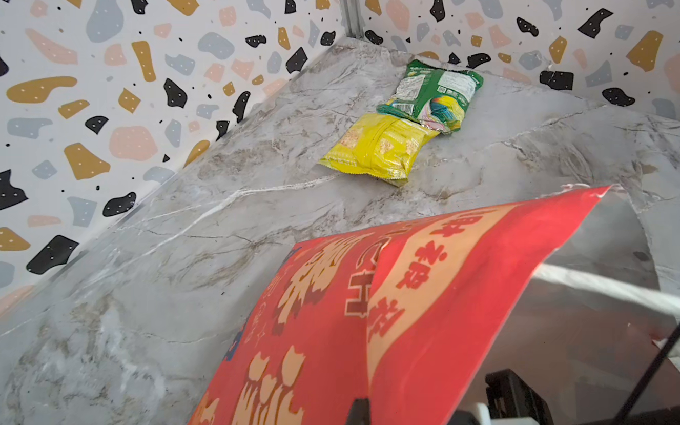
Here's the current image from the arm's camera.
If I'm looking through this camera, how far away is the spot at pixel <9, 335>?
0.440 meters
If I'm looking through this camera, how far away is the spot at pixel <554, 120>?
0.488 meters
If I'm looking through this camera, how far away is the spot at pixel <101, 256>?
0.490 meters
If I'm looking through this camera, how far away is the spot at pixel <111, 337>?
0.411 meters
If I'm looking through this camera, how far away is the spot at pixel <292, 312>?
0.184 meters
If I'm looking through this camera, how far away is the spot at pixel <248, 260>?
0.438 meters
